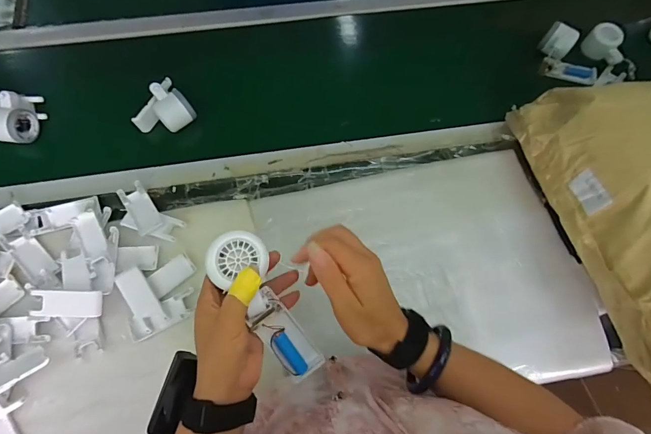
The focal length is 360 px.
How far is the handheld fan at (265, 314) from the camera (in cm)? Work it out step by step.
Opposite edges: (217, 237), (323, 364)
Real size ≈ 16.5 cm
Size in pixels = √((323 − 217)² + (364 − 237)²) = 165 px
Depth = focal length × real size / size in pixels = 360 × 16.5 / 165 = 36.0 cm
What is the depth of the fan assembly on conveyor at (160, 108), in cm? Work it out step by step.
Opposite edges: (137, 128), (181, 93)
Real size ≈ 9.9 cm
Size in pixels = √((181 − 137)² + (128 − 93)²) = 56 px
Depth = focal length × real size / size in pixels = 360 × 9.9 / 56 = 63.6 cm
